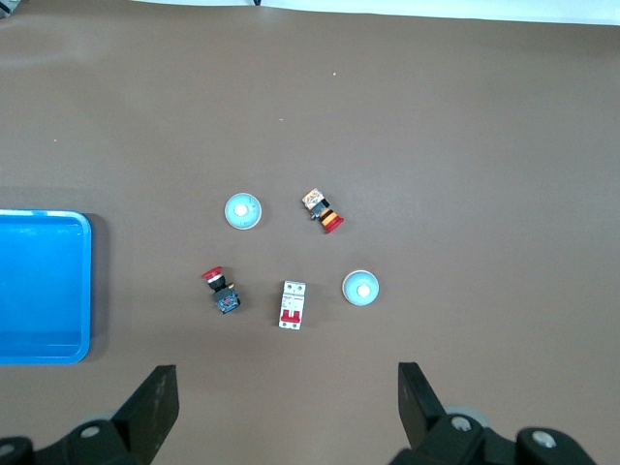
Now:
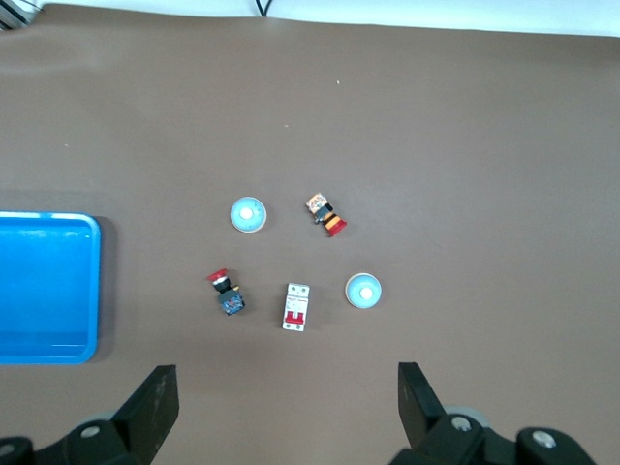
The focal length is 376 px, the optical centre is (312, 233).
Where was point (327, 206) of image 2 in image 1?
[324, 202]
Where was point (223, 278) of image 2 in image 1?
[218, 276]
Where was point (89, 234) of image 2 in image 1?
[80, 232]
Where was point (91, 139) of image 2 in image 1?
[80, 134]
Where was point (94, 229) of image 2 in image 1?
[85, 226]
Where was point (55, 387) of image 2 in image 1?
[49, 388]
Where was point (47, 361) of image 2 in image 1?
[40, 362]
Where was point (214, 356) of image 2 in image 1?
[210, 355]
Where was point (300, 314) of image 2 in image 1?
[297, 312]
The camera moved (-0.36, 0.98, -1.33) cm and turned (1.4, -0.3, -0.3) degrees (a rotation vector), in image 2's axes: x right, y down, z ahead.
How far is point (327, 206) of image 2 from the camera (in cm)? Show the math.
Same point in image 1: (324, 202)
Lens distortion: small
Corrected for the turn = (324, 202) rotated by (-1.4, 0.3, 0.3) degrees = (326, 211)
Shift in y = 211 − 206 = 5 px, too small to triangulate
Depth ≈ 66.6 cm
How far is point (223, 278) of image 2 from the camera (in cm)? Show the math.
Same point in image 1: (218, 276)
Lens distortion: small
Corrected for the turn = (218, 276) rotated by (-1.4, 0.3, 0.3) degrees = (220, 285)
Shift in y = 285 − 278 = 7 px, too small to triangulate
Depth ≈ 65.5 cm
